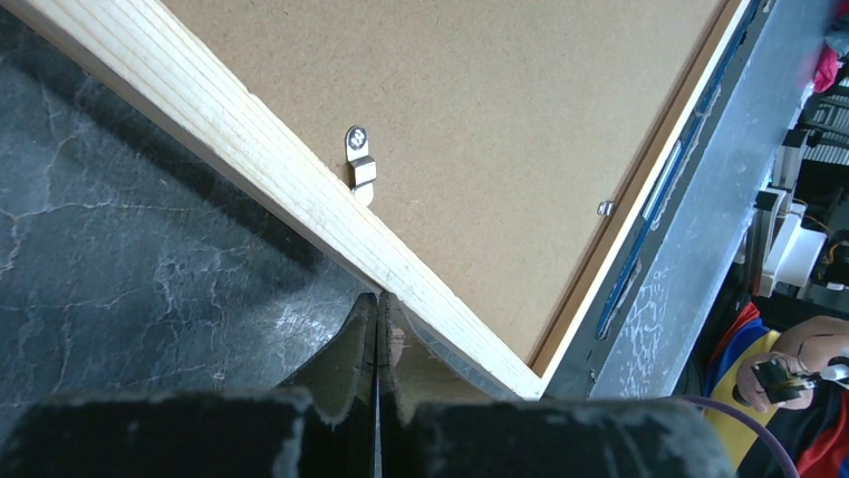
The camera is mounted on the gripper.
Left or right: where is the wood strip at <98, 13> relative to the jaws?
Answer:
Left.
